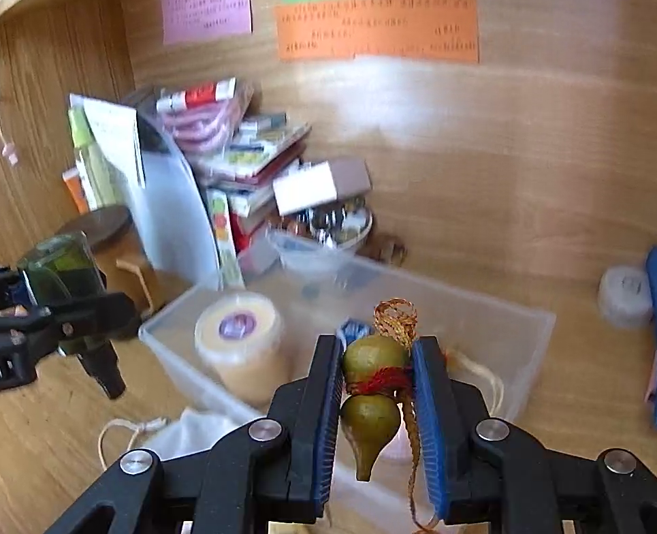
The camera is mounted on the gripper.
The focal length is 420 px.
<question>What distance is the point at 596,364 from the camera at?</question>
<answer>The estimated depth of the point at 596,364 from the camera is 29.8cm.</answer>
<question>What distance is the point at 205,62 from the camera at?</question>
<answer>The estimated depth of the point at 205,62 from the camera is 45.4cm.</answer>
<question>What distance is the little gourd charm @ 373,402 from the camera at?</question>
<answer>The estimated depth of the little gourd charm @ 373,402 from the camera is 11.3cm.</answer>
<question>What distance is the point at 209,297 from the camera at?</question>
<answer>The estimated depth of the point at 209,297 from the camera is 34.4cm.</answer>
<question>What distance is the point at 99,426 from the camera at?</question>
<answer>The estimated depth of the point at 99,426 from the camera is 31.2cm.</answer>
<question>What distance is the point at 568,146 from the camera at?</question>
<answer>The estimated depth of the point at 568,146 from the camera is 32.0cm.</answer>
